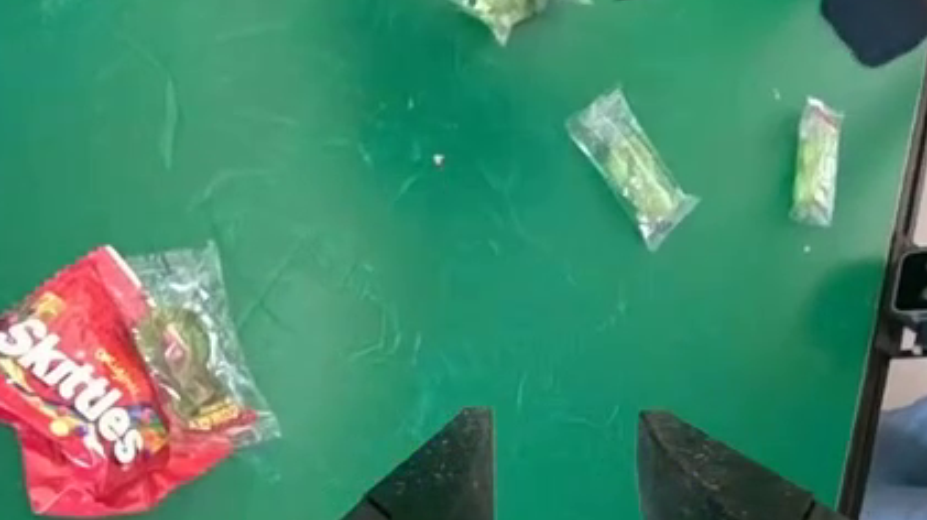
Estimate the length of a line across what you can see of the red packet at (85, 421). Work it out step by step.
Physical size ~ 7.6 cm
Edge pixels: (15, 309), (140, 509)
Size in pixels = sqrt((140 - 15)**2 + (509 - 309)**2) = 236 px
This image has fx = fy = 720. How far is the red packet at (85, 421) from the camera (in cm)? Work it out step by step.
Distance = focal length * physical size / size in pixels = 720 * 7.6 / 236 = 23.2 cm
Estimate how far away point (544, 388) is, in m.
0.33
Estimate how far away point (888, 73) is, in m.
0.47
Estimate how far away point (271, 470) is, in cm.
26.9
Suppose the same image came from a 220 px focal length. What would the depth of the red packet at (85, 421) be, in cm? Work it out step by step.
Distance = focal length * physical size / size in pixels = 220 * 7.6 / 236 = 7.1 cm
